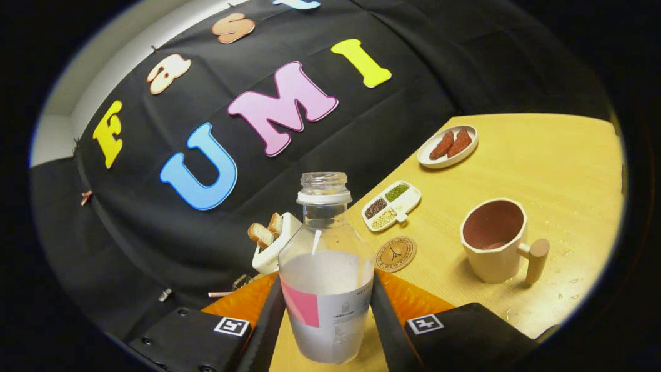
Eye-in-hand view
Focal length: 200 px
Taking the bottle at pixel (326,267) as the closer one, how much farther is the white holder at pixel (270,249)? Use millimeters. around 301 mm
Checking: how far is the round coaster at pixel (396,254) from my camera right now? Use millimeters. around 357 mm
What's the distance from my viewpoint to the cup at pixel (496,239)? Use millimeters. around 207 mm
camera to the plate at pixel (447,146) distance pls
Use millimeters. around 571 mm
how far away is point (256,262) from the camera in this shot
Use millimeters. around 392 mm
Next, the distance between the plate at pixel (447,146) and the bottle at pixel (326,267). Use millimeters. around 632 mm
